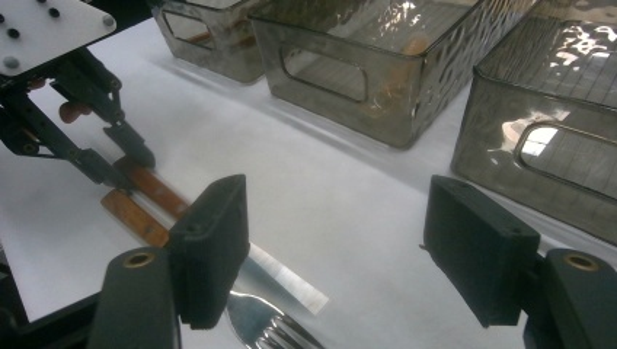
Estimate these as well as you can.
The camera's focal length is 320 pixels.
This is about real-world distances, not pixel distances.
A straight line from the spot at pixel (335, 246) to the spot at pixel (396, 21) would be 0.30 meters long.
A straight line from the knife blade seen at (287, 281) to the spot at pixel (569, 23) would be 0.37 meters long.
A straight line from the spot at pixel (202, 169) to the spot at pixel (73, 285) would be 0.11 meters long.
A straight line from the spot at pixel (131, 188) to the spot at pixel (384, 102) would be 0.20 meters long.
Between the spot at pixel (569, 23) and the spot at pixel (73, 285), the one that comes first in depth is the spot at pixel (73, 285).
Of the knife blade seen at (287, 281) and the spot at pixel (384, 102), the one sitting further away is the spot at pixel (384, 102).
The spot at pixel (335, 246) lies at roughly 0.19 meters from the camera.
